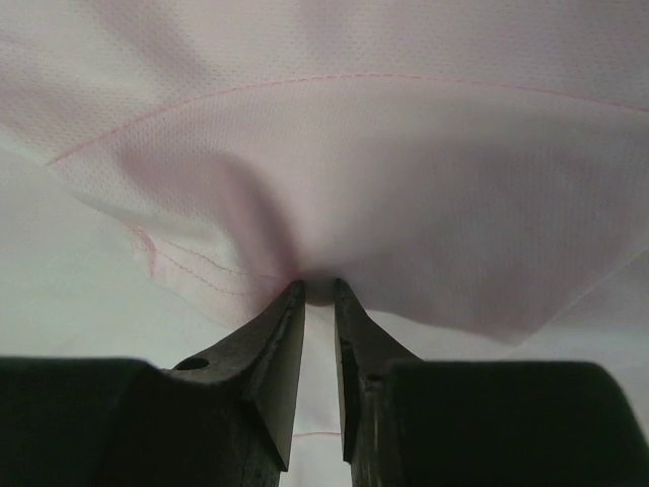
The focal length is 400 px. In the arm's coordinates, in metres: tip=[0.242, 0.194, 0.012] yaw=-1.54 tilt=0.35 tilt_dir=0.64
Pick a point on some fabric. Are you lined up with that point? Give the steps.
Fabric: at (440, 154)
Going straight down, the gripper lands at: (323, 277)
Offset right in the picture ≈ 0.038 m
Offset up in the picture ≈ 0.052 m
Picture right, in the arm's axes = (cos(yaw), sin(yaw)) = (cos(-1.54), sin(-1.54)) = (0.031, -1.000)
Picture up, in the arm's axes = (-sin(yaw), cos(yaw)) = (1.000, 0.031)
Move = offset right · picture right + offset up · picture up = 0.038 · (0.031, -1.000) + 0.052 · (1.000, 0.031) = (0.053, -0.036) m
Target = tip + move = (0.242, 0.194) + (0.053, -0.036) = (0.295, 0.158) m
Length of the move = √(0.053² + (-0.036)²) = 0.064 m
Lined up (within 0.02 m)? 0.064 ≥ 0.02, so no
